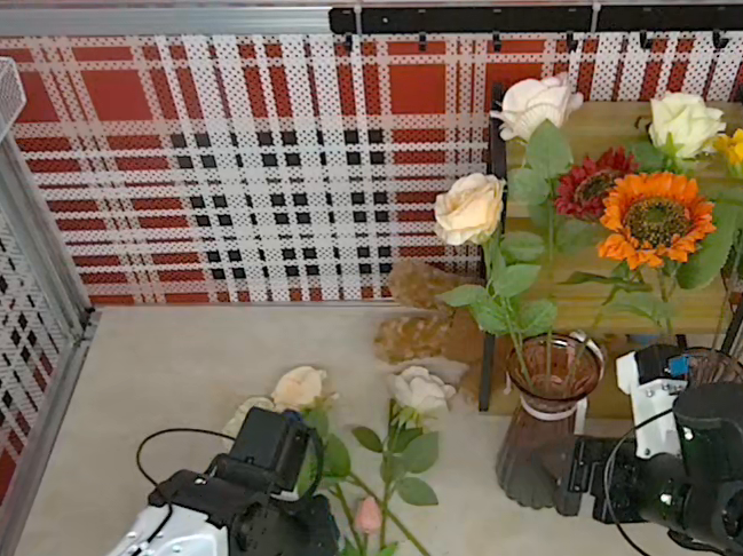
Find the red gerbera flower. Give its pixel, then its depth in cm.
(581, 185), 79.0 cm
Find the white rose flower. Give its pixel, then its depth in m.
(685, 125), 0.801 m
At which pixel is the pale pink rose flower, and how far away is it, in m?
(538, 109), 0.796 m
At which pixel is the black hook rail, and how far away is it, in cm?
(404, 20), 90.2 cm
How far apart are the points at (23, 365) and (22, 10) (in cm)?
46.5
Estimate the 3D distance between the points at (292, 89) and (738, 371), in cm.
61.8
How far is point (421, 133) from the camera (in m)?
1.069
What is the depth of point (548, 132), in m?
0.795
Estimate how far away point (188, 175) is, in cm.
111.5
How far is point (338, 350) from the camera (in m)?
1.224
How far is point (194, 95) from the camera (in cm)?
101.8
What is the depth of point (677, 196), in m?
0.725
